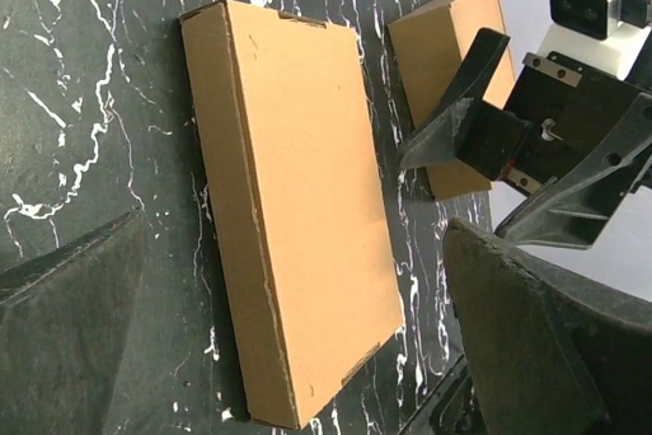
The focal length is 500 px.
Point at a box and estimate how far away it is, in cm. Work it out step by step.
Position in the image: (277, 79)
Edges: (264, 9), (331, 398)
Size in the image = sqrt((331 - 264)**2 + (398 - 9)**2) = 395 px
Actual size ~ 19.8 cm
Depth = focal length * actual size / size in the image = 500 * 19.8 / 395 = 25.1 cm
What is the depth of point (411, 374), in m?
0.42
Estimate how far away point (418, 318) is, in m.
0.45
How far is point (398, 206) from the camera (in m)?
0.44
